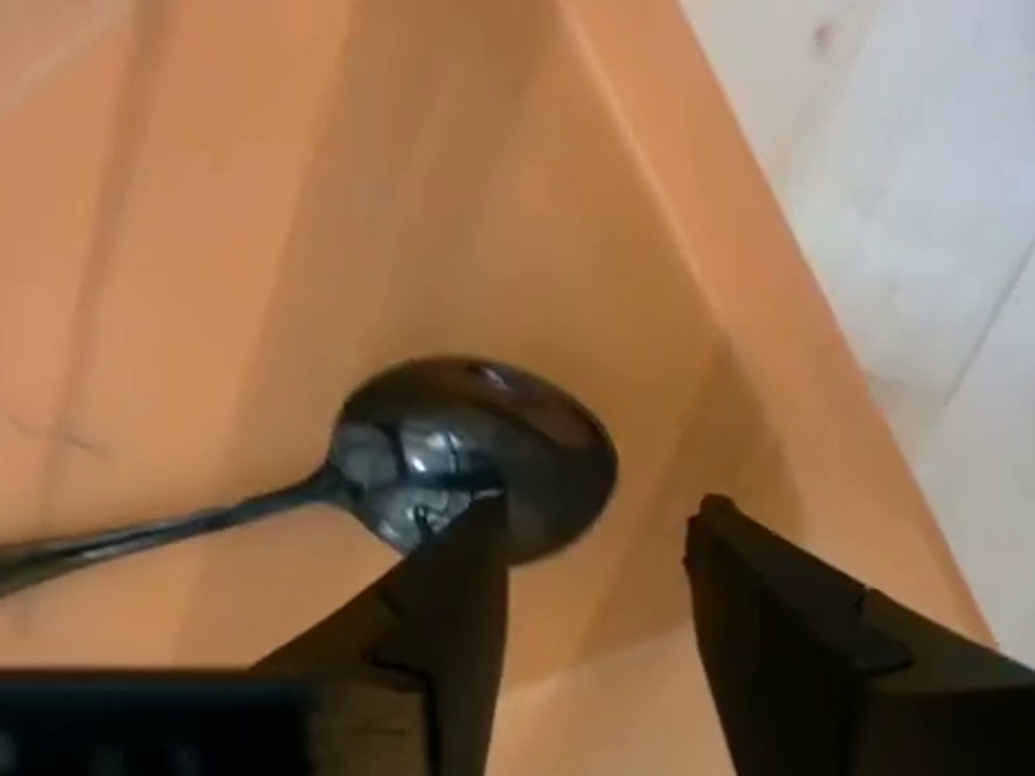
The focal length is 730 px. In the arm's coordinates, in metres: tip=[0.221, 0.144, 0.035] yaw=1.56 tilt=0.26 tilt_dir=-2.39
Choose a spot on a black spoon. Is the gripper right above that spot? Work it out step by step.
Black spoon: pixel (460, 433)
Spot straight below the gripper: (617, 468)
Gap right in the picture: about -0.028 m
Gap up in the picture: about 0.009 m
Picture right, in the arm's axes = (cos(yaw), sin(yaw)) = (cos(1.56), sin(1.56)) = (0.011, 1.000)
Picture up, in the arm's axes = (-sin(yaw), cos(yaw)) = (-1.000, 0.011)
Move = gap right * picture right + gap up * picture up = -0.028 * (0.011, 1.000) + 0.009 * (-1.000, 0.011) = (-0.009, -0.028) m
Goal = tip + move = (0.221, 0.144) + (-0.009, -0.028) = (0.212, 0.116) m
Distance to move = sqrt((-0.009)^2 + (-0.028)^2) = 0.029 m
Lined up (within 0.02 m)? 0.029 >= 0.02, so no
